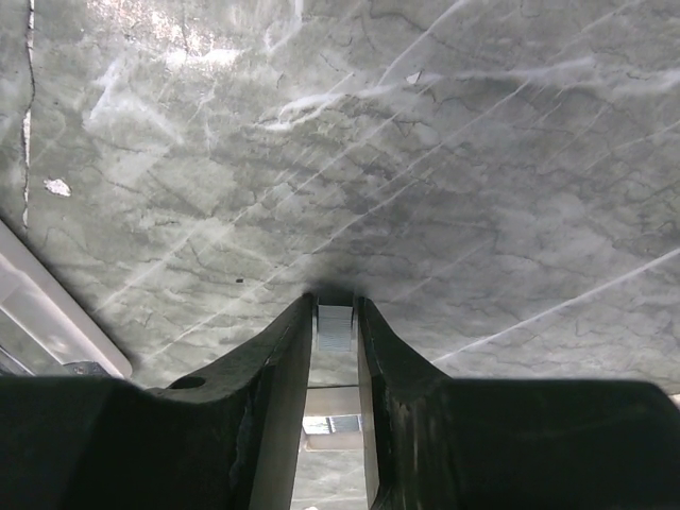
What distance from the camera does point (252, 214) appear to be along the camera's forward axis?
0.13m

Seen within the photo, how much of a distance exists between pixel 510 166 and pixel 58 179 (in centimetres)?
12.8

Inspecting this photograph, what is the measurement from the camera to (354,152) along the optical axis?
0.11 meters

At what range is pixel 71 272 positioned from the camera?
0.468ft

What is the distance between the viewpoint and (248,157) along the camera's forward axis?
0.12 metres

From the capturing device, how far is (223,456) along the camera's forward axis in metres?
0.06

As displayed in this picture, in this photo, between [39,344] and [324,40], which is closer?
[324,40]

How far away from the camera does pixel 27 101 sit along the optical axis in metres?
0.11

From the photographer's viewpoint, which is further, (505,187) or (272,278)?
(272,278)

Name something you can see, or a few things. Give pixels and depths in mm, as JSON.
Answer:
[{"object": "staples", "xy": [337, 333], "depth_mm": 153}]

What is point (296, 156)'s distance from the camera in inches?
4.50

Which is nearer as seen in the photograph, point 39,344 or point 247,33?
point 247,33

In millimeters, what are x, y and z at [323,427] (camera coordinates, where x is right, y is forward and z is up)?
(-11, 195, -82)

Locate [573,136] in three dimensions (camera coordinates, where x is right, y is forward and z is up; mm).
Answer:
(59, 109, 31)

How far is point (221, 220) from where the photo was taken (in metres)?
0.13

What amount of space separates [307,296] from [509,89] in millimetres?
87

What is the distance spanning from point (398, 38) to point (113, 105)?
7.3cm

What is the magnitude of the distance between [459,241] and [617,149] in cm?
4.9
